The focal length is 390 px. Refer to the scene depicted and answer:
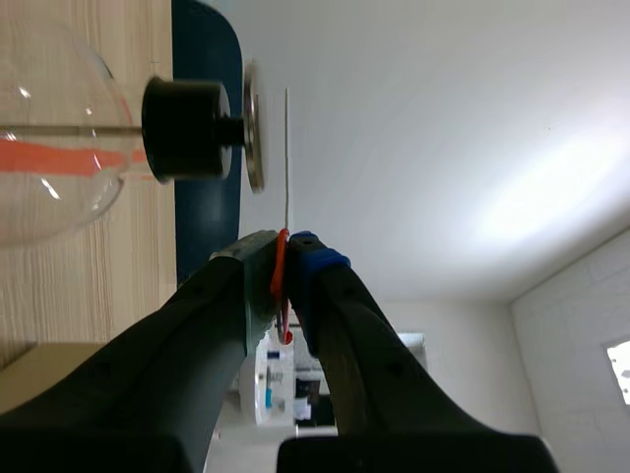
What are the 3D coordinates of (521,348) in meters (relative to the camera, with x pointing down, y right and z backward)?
(0.764, 1.340, -2.553)

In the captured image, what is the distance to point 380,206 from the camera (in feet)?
5.439

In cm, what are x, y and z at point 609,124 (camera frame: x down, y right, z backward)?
(-35.9, 94.7, -124.4)

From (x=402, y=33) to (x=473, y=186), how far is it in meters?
0.768

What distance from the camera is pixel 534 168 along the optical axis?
1.439 metres

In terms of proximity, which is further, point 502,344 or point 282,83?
point 502,344

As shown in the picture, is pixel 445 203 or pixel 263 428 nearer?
pixel 445 203

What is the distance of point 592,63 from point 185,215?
115.3 cm

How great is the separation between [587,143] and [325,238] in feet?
3.698

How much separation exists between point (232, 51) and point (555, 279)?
7.627ft

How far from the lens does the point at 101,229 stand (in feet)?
1.127

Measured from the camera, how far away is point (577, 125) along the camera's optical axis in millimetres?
1249

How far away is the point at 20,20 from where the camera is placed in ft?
0.784

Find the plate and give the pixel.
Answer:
(254, 126)

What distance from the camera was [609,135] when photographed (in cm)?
128.4

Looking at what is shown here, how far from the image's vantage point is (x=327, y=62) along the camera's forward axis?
1.041m

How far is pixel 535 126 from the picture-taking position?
1.253 metres

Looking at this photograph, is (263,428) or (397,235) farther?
(263,428)
